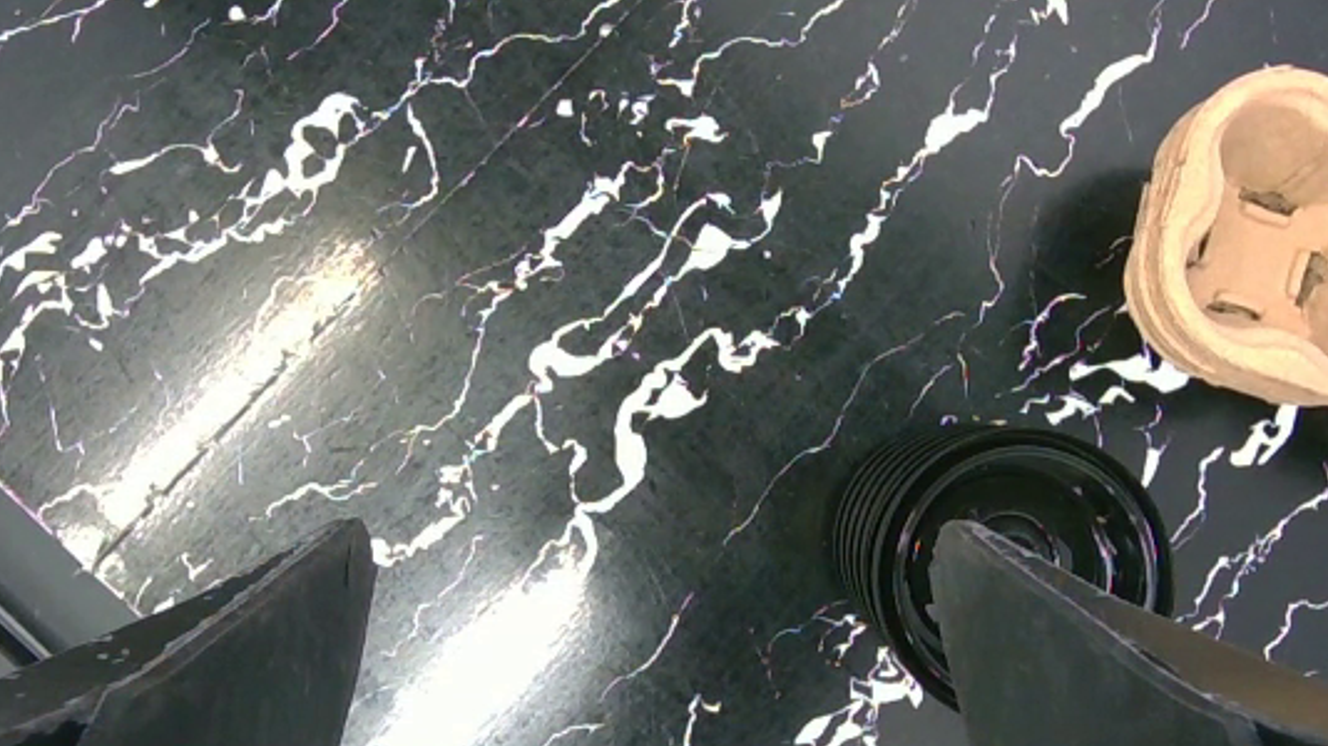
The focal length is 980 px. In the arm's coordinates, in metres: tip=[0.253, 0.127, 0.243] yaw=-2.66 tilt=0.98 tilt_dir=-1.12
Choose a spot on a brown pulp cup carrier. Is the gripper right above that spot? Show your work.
Brown pulp cup carrier: at (1289, 244)
Spot straight below the gripper: (631, 528)
Error right in the picture ~ 0.251 m
Error up in the picture ~ 0.106 m
Picture right, in the arm's axes = (cos(yaw), sin(yaw)) = (cos(-2.66), sin(-2.66)) = (-0.886, -0.463)
Picture up, in the arm's axes = (-sin(yaw), cos(yaw)) = (0.463, -0.886)
Move = error right * picture right + error up * picture up = 0.251 * (-0.886, -0.463) + 0.106 * (0.463, -0.886) = (-0.173, -0.210) m
New position = tip + move = (0.253, 0.127) + (-0.173, -0.210) = (0.080, -0.083) m
Length of the move = sqrt((-0.173)**2 + (-0.210)**2) = 0.272 m
Lined up (within 0.02 m)? 0.272 >= 0.02, so no
